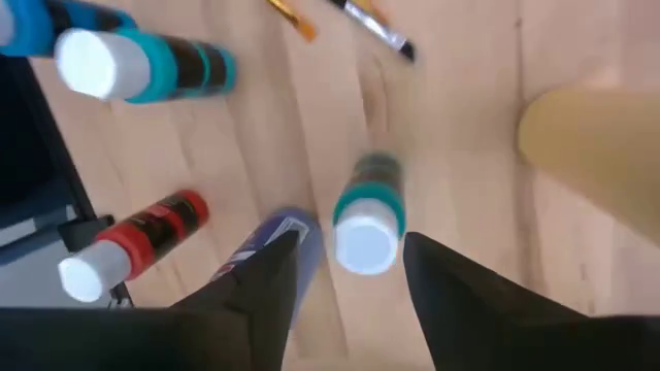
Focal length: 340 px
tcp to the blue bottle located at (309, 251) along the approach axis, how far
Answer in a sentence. Depth-wise, along the approach, the blue bottle located at (309, 251) lies in front of the fingers by 9.1 cm.
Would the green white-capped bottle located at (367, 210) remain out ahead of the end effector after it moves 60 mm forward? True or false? False
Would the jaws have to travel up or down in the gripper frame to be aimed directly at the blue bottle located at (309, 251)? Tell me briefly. It's down.
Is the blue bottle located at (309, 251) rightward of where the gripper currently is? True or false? False
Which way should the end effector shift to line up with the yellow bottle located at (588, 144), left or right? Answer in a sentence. In the photo, the yellow bottle located at (588, 144) is found to the right of the gripper.
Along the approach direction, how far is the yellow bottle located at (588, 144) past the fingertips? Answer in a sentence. Measured along the approach axis, the fingertips are short of the yellow bottle located at (588, 144) by 3.4 cm.
